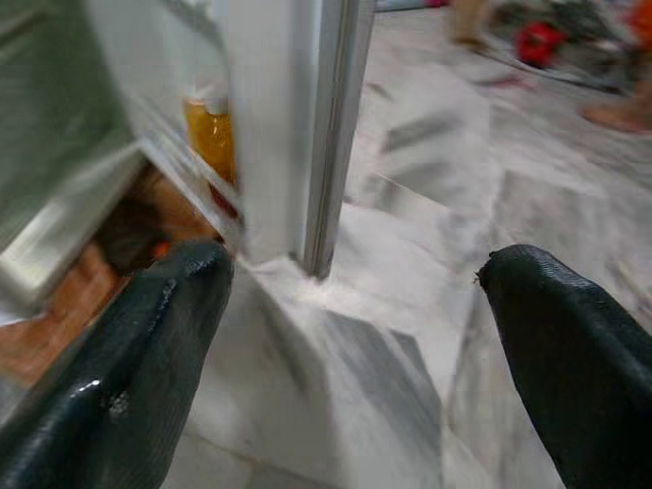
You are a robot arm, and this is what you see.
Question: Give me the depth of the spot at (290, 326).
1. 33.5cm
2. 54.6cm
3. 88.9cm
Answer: 3

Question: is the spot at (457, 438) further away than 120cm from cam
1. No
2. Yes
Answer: 1

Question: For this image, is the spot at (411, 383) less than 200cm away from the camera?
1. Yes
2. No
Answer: 1

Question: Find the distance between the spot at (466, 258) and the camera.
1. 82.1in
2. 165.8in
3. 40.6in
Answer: 3

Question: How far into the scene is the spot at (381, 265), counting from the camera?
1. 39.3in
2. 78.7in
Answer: 1

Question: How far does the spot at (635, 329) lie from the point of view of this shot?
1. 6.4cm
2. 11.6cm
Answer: 1

